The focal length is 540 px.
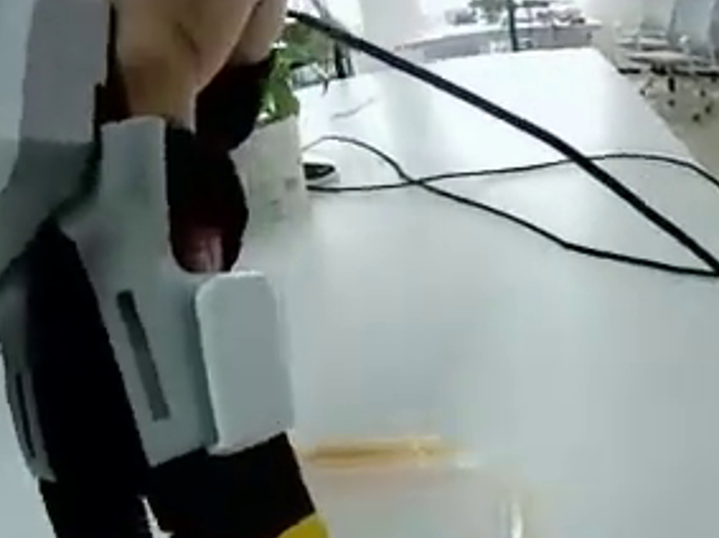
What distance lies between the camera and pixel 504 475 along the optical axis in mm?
232

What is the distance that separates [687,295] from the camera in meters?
0.317

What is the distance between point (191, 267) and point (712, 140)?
3818mm

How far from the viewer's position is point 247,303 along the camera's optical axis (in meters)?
0.099

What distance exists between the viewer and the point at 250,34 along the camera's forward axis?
0.147 m

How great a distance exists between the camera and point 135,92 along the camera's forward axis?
10.1 cm

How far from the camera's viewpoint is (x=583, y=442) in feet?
0.771

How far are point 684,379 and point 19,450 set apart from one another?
52.2cm

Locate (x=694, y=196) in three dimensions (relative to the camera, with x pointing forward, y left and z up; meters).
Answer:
(0.450, -0.314, 0.090)

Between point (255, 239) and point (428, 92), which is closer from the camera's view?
point (255, 239)

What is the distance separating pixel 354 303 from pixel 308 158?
0.506 meters

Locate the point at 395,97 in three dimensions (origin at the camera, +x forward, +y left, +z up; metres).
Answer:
(1.199, -0.064, 0.399)

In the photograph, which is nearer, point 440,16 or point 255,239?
point 255,239

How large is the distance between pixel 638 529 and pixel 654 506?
0.049 feet

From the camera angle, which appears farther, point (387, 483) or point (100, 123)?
point (387, 483)

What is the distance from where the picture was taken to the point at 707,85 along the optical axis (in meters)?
3.882

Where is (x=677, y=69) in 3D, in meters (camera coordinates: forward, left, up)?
(3.687, -2.414, 1.837)

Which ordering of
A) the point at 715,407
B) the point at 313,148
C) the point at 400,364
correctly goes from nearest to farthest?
the point at 715,407 < the point at 400,364 < the point at 313,148

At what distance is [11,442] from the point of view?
0.415 meters

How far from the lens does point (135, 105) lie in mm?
101

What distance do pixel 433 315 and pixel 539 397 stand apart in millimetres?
113

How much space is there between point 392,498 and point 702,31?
14.603ft

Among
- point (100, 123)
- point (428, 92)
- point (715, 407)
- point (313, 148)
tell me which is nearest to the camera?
point (100, 123)
